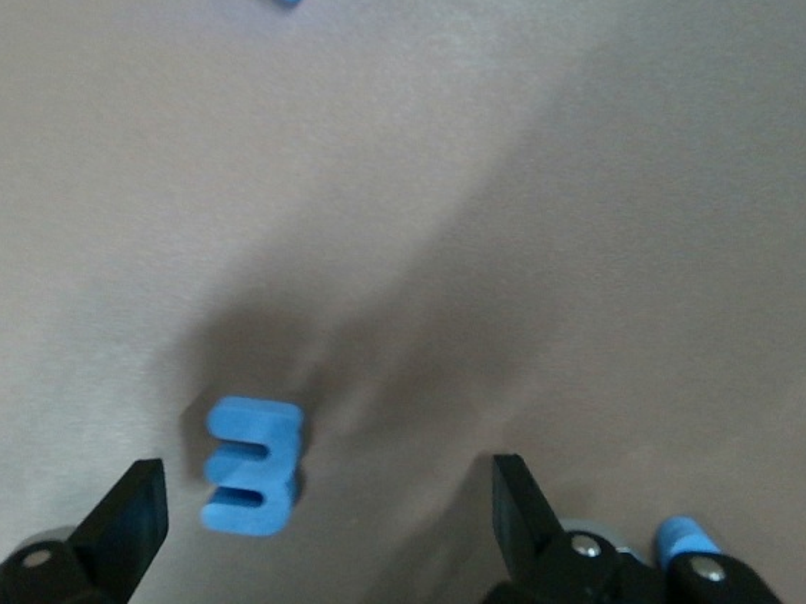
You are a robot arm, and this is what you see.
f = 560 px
The camera sees the blue E-like letter at a depth of 0.147 meters.
The width across the blue E-like letter works out to 0.025 meters.
Based on the photo, the length of the blue E-like letter is estimated at 0.038 meters.
